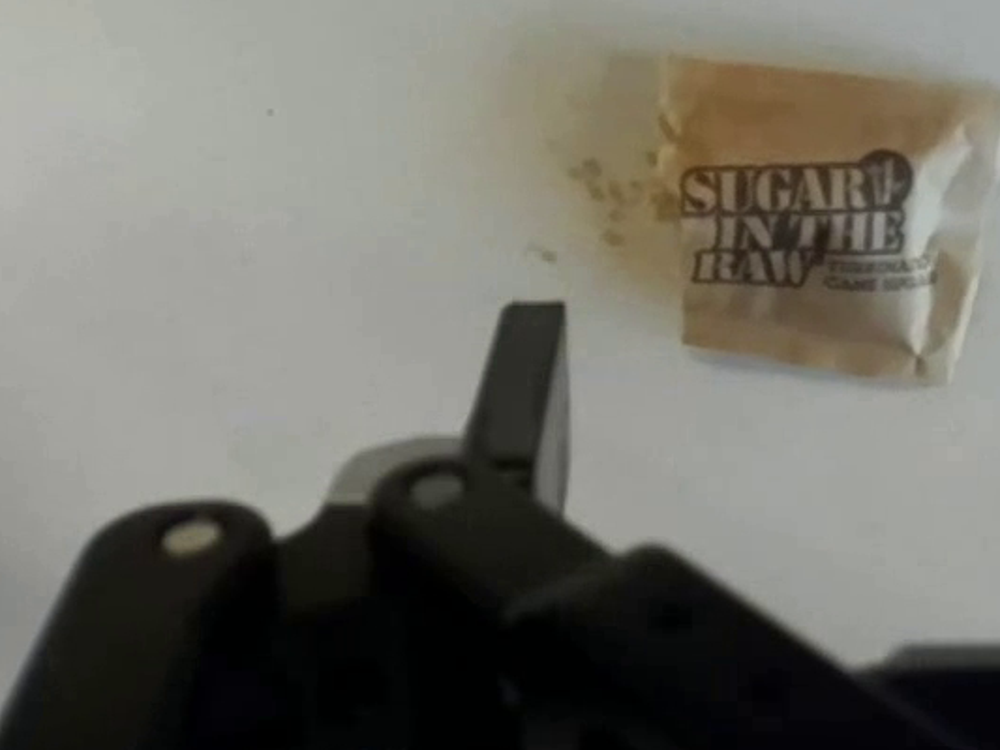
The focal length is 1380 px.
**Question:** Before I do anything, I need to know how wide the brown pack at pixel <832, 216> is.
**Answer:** approx. 2.1 inches

